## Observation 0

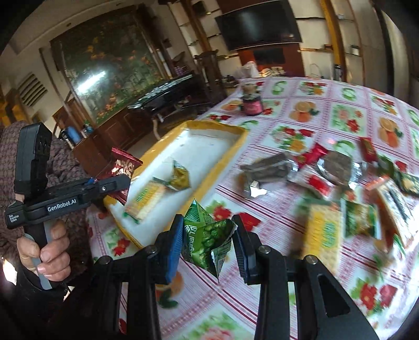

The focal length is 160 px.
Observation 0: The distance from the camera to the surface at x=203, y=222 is four inches.
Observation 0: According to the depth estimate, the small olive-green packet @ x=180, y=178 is eleven inches from the camera.
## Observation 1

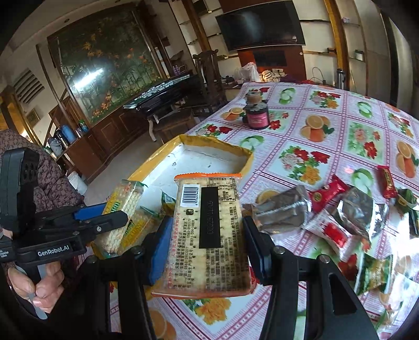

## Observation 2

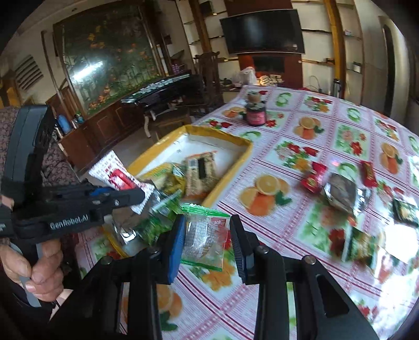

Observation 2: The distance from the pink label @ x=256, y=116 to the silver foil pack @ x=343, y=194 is eleven inches.
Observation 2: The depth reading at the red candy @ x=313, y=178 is nine inches.
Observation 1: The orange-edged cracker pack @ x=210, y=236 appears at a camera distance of four inches.
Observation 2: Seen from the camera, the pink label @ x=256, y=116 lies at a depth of fifteen inches.
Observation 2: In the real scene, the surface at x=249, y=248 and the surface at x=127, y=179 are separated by six inches, point to point.
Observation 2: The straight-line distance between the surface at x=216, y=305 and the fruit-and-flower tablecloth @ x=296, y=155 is twelve inches.
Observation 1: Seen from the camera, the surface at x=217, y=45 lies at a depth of eighty-one inches.
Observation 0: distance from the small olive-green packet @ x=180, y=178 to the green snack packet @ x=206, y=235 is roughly seven inches
